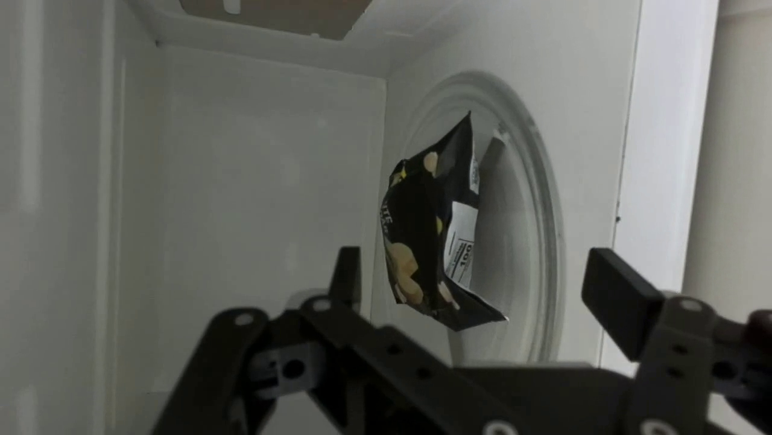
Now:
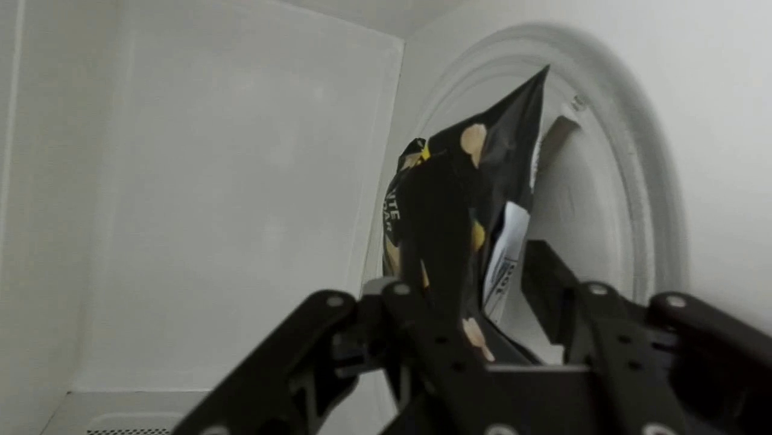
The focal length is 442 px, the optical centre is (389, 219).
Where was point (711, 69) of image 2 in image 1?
[564, 107]
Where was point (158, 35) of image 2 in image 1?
[191, 100]
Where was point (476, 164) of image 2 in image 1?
[434, 178]
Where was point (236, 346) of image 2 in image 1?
hidden
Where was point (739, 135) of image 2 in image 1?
[579, 147]
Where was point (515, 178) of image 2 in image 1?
[457, 186]
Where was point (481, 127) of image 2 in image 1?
[434, 154]
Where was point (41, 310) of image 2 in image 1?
[132, 320]
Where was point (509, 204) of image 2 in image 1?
[454, 203]
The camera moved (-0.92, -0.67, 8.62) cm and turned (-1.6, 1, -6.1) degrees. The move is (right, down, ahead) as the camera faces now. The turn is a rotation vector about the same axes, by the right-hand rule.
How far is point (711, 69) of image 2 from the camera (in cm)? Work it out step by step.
Match in image 1: (564, 107)
Lens distortion: small
With the camera's turn undone = (564, 107) rotated by (1.6, -1, 6.1) degrees = (568, 114)
Shift in x = 568 - 711 = -143 px
Pixels from centre = 568 - 389 = 179 px
Depth = (focal length * move right - pixels from centre * move ahead) / shift = (442 * (-0.92) - 179 * 8.62) / (-143) = (-406.64 - 1542.98) / (-143) = -1949.62 / (-143) = 13.6 cm
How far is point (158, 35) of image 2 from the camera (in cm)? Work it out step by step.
Match in image 1: (191, 100)
Lens distortion: small
With the camera's turn undone = (191, 100) rotated by (1.6, -1, 6.1) degrees = (195, 64)
Shift in x = 195 - 158 = 37 px
Pixels from centre = 195 - 389 = -194 px
Depth = (focal length * move right - pixels from centre * move ahead) / shift = (442 * (-0.92) - (-194) * 8.62) / 37 = (-406.64 - (-1672.28)) / 37 = 1265.64 / 37 = 34.2 cm
